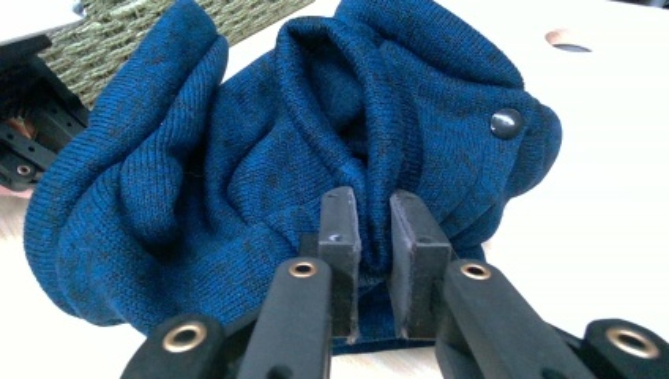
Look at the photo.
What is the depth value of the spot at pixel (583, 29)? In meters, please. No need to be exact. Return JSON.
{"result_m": 0.32}
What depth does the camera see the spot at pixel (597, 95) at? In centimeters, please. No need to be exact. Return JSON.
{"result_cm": 26}
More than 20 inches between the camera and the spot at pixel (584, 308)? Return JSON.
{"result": false}
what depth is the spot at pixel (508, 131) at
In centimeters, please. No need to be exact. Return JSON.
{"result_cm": 11}
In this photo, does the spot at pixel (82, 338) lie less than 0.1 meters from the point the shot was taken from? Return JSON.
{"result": false}
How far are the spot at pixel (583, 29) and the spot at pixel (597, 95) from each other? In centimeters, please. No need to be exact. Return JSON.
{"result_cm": 11}
